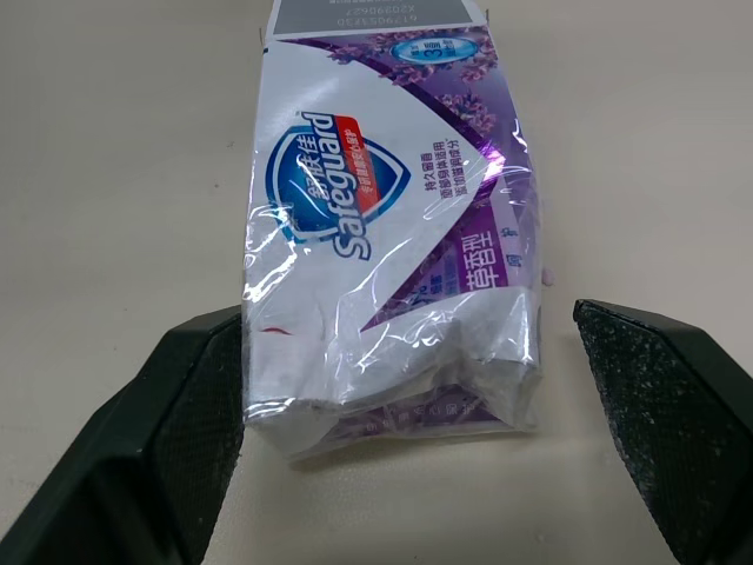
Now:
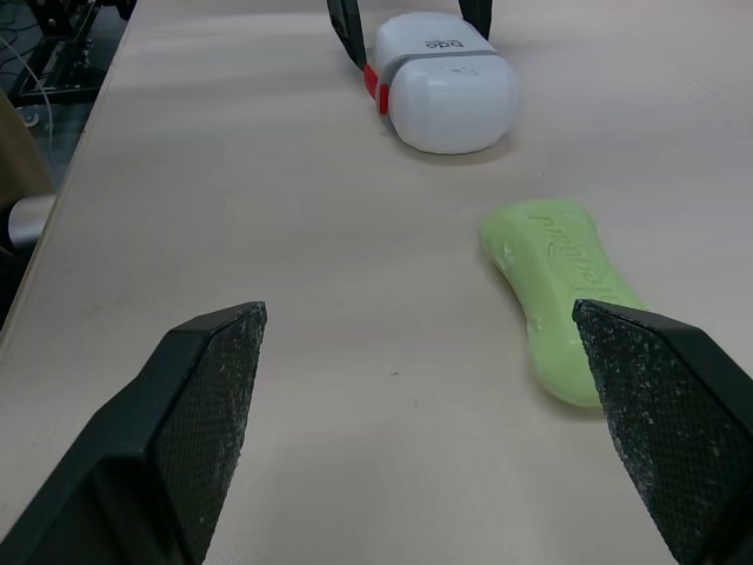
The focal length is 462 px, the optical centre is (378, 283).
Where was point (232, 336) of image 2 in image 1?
on the gripper
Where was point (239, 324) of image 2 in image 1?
on the gripper
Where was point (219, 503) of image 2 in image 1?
on the gripper
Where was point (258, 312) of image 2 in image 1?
on the gripper
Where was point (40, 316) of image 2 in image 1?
out of view
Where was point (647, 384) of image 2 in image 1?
on the gripper
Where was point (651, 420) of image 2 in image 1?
on the gripper
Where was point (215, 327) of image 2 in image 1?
on the gripper
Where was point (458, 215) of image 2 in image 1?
hidden
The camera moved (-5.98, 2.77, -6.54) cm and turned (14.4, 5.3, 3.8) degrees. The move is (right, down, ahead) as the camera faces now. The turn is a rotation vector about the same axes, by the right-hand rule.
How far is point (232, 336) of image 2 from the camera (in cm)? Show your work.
Match in image 1: it moves with the camera, so can't triangulate
Estimated depth ≈ 8.2 cm
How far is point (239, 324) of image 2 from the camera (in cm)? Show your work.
Match in image 1: it moves with the camera, so can't triangulate
Estimated depth ≈ 8.7 cm
